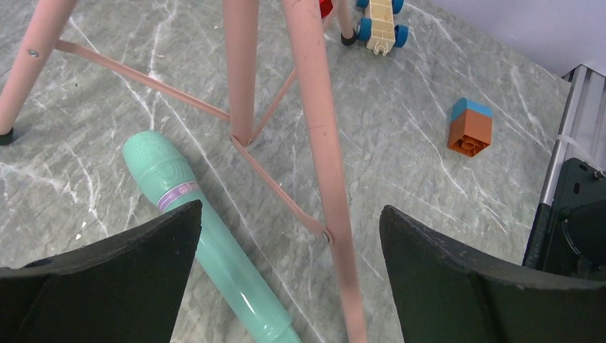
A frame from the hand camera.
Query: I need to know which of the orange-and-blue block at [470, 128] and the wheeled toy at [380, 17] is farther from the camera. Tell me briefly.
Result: The wheeled toy, by depth.
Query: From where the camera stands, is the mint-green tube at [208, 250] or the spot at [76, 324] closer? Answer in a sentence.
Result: I'd say the spot at [76, 324].
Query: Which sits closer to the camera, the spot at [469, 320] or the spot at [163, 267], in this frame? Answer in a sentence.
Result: That would be the spot at [469, 320].
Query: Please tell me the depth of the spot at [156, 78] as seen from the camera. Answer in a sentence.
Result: The depth is 33.2 cm.
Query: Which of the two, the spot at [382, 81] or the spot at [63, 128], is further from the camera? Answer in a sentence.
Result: I'd go with the spot at [382, 81].
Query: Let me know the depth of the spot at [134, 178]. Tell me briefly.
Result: About 25.8 cm.
